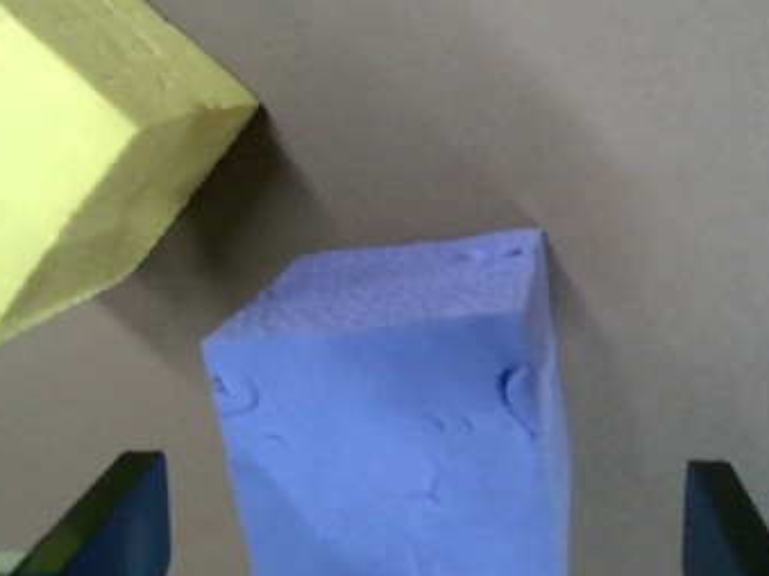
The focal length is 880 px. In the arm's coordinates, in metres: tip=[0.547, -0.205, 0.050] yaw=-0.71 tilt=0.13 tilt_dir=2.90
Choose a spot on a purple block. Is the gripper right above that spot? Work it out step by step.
Purple block: pixel (389, 395)
Going straight down, the gripper lands at: (428, 505)
Gap right in the picture ≈ -0.006 m
Gap up in the picture ≈ 0.022 m
Picture right, in the arm's axes = (cos(yaw), sin(yaw)) = (cos(-0.71), sin(-0.71)) = (0.758, -0.652)
Picture up, in the arm's axes = (-sin(yaw), cos(yaw)) = (0.652, 0.758)
Move = gap right × picture right + gap up × picture up = -0.006 × (0.758, -0.652) + 0.022 × (0.652, 0.758) = (0.010, 0.021) m
Target = tip + move = (0.547, -0.205) + (0.010, 0.021) = (0.557, -0.184) m
Length of the move = √(0.010² + 0.021²) = 0.023 m
Lined up (within 0.02 m)? 0.023 ≥ 0.02, so no
